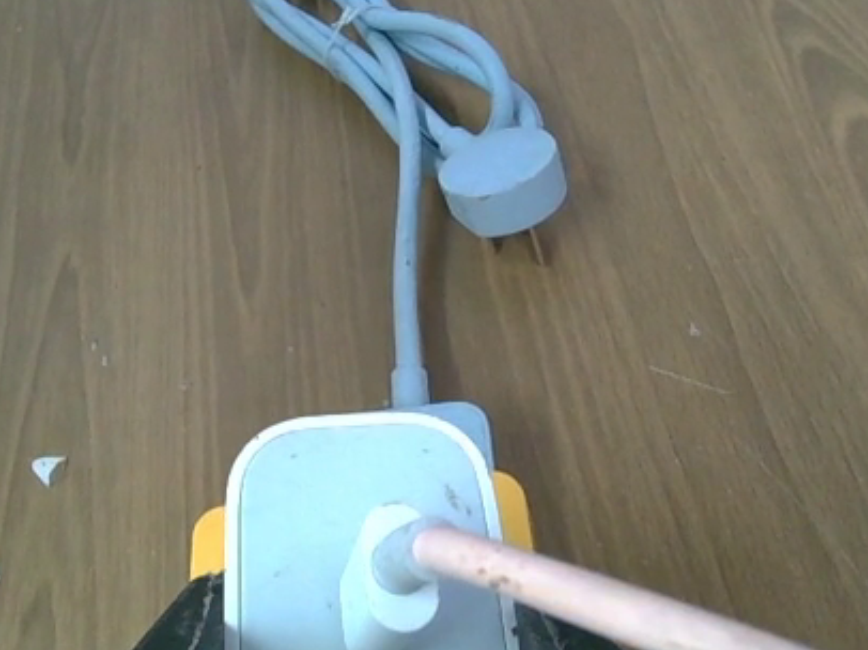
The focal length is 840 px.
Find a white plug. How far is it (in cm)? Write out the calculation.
Position in the image: (501, 180)
Edges: (445, 197), (563, 167)
Size in the image = √((563 − 445)² + (197 − 167)²) = 122 px
Physical size ≈ 3.5 cm
Depth = focal length × physical size ÷ size in the image = 840 × 3.5 ÷ 122 = 24.1 cm
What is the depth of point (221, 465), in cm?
25.3
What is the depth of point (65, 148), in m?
0.347
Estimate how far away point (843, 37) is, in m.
0.288
